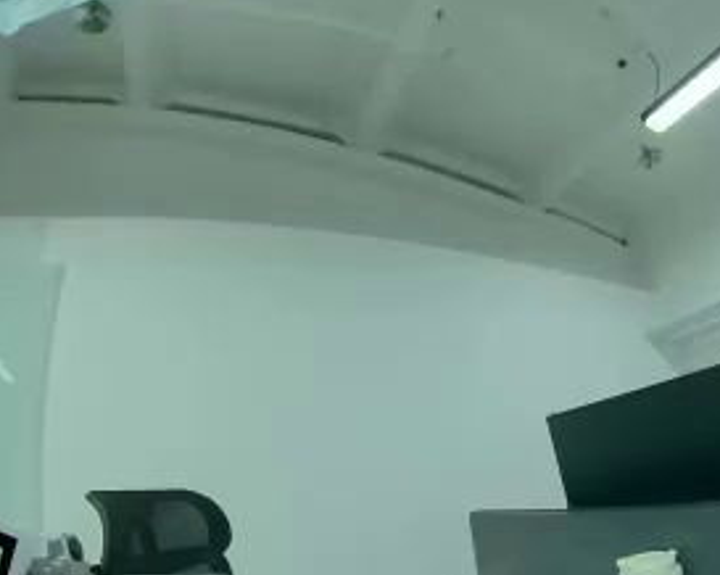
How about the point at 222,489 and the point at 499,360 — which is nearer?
the point at 222,489

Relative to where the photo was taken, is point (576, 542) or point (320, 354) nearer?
point (576, 542)

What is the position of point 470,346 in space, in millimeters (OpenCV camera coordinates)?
(629, 326, 2208)

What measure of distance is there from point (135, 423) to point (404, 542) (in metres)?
1.289

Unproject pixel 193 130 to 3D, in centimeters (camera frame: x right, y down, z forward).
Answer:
(-108.6, -104.2, 264.6)

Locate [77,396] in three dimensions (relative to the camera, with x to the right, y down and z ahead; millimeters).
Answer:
(-1242, 398, 1579)

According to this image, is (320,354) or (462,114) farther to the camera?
(462,114)

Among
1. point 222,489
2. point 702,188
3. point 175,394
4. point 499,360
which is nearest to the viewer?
point 222,489

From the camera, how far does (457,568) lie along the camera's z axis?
149.1 centimetres

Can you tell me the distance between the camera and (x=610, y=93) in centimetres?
238.0

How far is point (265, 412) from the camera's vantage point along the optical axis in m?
1.742

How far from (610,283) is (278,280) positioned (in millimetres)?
2603

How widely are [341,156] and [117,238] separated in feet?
4.864

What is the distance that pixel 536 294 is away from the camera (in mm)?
2608

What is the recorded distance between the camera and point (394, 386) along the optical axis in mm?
1957

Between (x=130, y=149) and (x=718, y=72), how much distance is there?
128.36 inches

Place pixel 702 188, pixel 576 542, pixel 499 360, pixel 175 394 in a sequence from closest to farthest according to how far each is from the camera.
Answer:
pixel 576 542 < pixel 175 394 < pixel 499 360 < pixel 702 188

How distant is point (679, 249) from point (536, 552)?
3309mm

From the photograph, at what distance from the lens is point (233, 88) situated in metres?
2.812

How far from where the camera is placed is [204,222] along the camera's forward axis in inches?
88.85

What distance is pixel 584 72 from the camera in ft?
7.562

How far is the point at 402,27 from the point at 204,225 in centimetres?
151.0

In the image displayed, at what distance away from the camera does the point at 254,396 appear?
1.773m
